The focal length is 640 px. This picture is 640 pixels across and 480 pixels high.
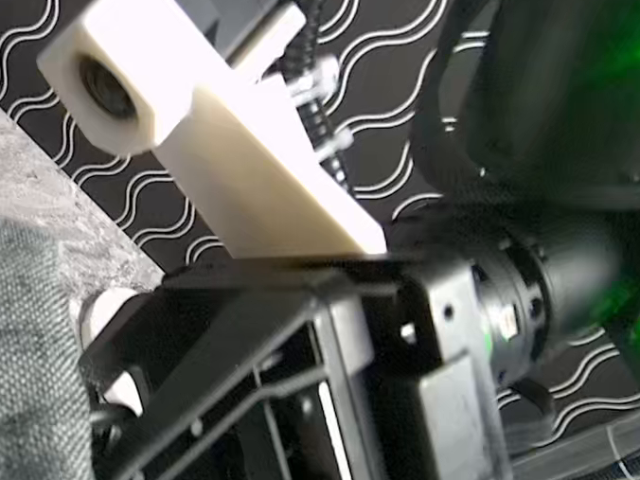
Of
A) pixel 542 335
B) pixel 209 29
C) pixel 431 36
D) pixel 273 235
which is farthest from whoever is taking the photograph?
pixel 431 36

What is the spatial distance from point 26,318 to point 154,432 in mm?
45

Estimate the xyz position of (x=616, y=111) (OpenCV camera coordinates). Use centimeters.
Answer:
(6.2, -2.6, 18.5)

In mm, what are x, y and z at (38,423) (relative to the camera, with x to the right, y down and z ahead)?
(-43, 27, 92)

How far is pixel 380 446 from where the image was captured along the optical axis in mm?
163

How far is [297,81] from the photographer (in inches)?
6.89

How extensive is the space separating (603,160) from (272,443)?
10.2 cm

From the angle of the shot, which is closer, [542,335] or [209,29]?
[209,29]

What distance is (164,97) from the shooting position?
13.9 centimetres

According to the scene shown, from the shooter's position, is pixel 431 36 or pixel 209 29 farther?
pixel 431 36

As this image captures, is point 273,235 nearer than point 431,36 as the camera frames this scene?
Yes

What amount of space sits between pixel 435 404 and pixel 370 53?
0.414 m

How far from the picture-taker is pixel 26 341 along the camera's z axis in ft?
0.325

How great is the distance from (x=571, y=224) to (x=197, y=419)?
115mm

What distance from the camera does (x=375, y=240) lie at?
18.0cm

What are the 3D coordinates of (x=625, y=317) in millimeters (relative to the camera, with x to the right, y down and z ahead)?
(78, 22, 220)

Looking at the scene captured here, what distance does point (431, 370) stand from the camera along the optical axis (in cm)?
16.3

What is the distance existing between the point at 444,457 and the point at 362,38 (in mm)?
419

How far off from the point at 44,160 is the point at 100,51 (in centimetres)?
40.6

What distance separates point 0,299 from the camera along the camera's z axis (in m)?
0.101

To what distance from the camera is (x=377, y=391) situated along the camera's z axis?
0.163 meters

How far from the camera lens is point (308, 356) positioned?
0.495 ft

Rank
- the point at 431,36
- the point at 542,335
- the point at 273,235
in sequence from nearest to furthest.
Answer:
the point at 273,235, the point at 542,335, the point at 431,36
